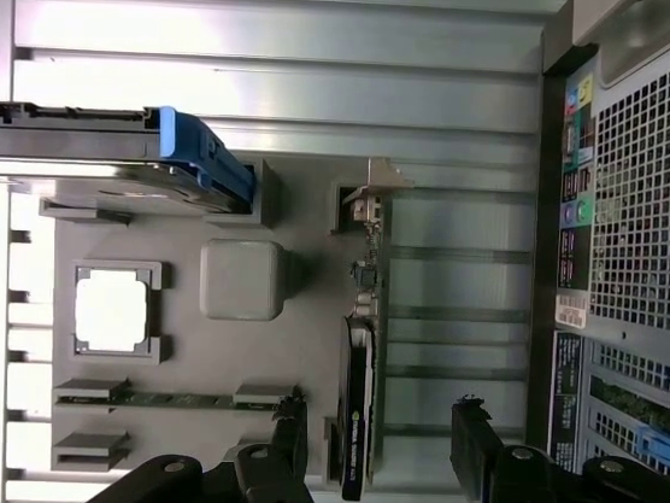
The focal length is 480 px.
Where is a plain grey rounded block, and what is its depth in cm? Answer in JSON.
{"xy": [245, 280], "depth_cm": 16.9}
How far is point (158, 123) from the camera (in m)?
0.161
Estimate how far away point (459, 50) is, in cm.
31.2
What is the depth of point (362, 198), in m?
0.244
